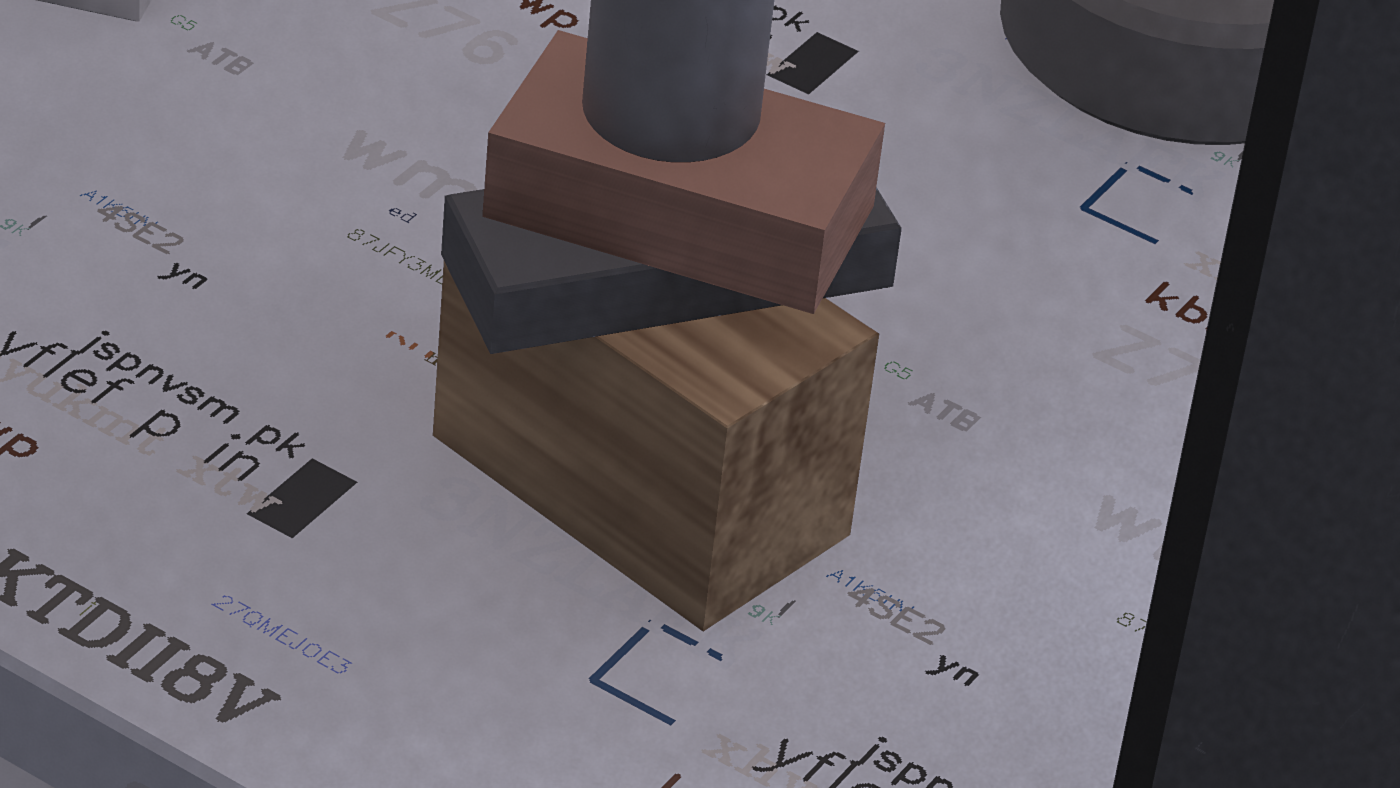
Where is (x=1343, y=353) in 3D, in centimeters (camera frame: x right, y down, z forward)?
(8.6, -0.5, 61.2)

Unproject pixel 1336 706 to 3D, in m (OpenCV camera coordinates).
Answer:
(0.093, 0.046, 0.666)

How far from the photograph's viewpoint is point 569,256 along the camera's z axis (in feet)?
2.971

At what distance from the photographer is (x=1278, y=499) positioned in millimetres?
625

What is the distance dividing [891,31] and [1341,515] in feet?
1.560

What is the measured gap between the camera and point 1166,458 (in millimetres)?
987

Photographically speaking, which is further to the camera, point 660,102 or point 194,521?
point 194,521

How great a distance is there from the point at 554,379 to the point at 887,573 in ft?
0.270

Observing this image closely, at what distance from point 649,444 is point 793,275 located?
50 mm

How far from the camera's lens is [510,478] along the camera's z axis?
95.7 centimetres

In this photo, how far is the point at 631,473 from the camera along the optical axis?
926 mm

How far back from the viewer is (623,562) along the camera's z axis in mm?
942

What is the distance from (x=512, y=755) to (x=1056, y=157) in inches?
9.43

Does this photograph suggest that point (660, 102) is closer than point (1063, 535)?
Yes

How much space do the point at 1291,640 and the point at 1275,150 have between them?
9.5 cm

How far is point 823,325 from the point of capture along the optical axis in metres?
0.923

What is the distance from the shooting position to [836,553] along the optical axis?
0.954 m

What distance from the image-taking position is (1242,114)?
3.492ft

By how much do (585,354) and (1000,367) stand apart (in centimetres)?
12.4

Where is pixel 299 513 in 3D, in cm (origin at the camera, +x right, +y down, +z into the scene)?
(-8.3, 2.5, 95.0)

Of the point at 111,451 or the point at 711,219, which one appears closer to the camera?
the point at 711,219
